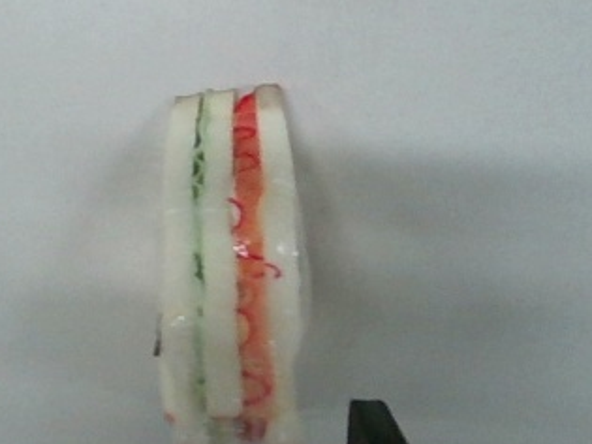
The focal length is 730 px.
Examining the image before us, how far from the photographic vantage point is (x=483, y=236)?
33.5 centimetres

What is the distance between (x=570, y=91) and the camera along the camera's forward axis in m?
0.32

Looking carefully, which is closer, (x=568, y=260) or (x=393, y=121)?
(x=393, y=121)

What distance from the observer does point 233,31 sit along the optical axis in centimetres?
30.4

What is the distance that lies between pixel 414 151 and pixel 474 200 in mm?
34

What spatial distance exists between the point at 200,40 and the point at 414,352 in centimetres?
17.2

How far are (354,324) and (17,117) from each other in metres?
0.18

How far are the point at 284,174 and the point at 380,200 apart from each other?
2.19 inches

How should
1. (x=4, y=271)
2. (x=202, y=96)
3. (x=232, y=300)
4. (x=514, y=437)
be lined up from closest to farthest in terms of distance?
(x=232, y=300) < (x=202, y=96) < (x=4, y=271) < (x=514, y=437)

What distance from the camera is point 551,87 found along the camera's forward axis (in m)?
0.32

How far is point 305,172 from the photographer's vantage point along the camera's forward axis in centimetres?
32.2

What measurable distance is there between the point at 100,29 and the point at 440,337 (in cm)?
20.5

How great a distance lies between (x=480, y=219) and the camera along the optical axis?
33.3 centimetres

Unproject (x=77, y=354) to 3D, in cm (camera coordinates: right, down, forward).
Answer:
(-10.4, 6.3, 34.0)

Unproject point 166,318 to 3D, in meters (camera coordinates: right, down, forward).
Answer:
(-0.049, 0.036, 0.272)

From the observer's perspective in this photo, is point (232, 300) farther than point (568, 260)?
No

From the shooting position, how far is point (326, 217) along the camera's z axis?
1.078 feet

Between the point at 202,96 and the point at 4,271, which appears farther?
the point at 4,271

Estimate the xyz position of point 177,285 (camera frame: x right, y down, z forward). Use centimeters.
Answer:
(-4.5, 2.3, 27.2)

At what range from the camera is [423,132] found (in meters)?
0.32

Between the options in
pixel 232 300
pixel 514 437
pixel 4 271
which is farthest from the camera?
pixel 514 437

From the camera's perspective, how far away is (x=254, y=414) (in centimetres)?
28.4

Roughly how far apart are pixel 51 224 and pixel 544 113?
0.22 metres
